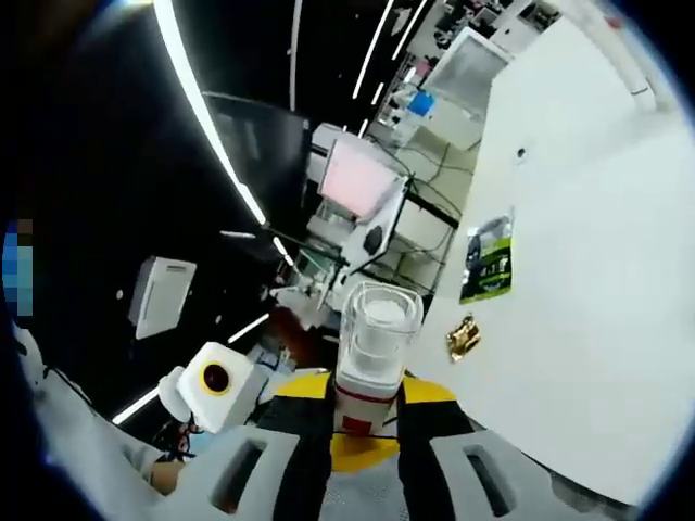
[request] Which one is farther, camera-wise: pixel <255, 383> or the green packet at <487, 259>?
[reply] green packet at <487, 259>
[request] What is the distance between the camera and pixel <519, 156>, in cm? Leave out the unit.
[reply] 33.3
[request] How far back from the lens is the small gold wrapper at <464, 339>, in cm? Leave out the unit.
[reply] 30.7
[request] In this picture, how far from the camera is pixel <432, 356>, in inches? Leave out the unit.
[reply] 14.2
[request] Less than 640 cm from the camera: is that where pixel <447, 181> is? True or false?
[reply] True.
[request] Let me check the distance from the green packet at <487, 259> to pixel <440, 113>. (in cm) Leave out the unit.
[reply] 263.6
